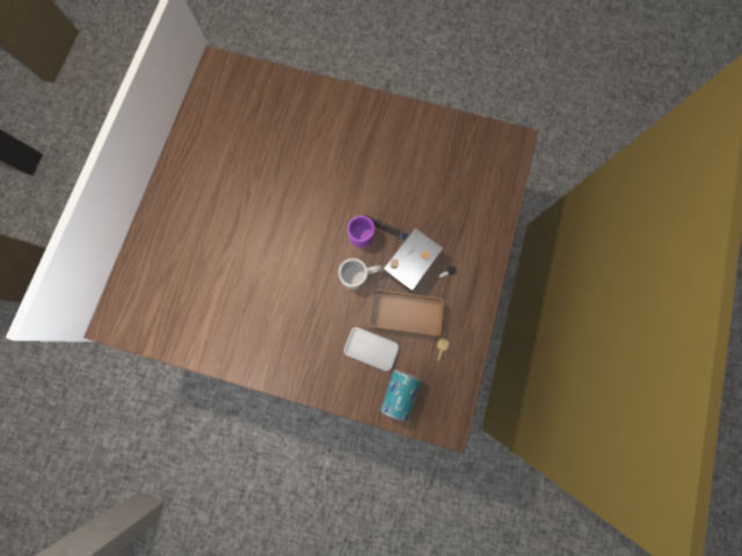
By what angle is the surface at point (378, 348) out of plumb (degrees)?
90 degrees
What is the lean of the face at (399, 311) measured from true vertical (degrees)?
90 degrees
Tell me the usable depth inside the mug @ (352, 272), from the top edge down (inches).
3 in
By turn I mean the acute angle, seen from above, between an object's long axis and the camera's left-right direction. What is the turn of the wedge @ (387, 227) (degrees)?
26 degrees
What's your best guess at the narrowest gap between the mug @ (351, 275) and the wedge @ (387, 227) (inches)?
4 in
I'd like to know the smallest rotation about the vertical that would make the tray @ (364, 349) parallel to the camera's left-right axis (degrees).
22 degrees
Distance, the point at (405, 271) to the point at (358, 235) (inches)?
7 in
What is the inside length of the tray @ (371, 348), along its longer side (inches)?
5 in
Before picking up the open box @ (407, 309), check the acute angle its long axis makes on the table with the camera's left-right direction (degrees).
8 degrees
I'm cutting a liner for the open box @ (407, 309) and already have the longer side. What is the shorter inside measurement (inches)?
4 in
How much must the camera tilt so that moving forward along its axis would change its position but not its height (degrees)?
80 degrees
